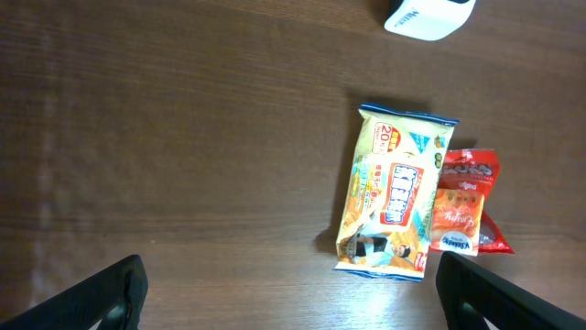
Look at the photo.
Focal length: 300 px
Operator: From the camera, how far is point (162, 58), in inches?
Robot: 13.2
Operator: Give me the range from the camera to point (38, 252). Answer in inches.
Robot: 12.6
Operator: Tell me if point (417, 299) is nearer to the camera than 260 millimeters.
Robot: No.
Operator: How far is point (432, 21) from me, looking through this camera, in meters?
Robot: 0.359
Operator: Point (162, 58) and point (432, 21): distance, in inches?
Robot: 12.7
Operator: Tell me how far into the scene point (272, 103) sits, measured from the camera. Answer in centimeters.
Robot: 37.0
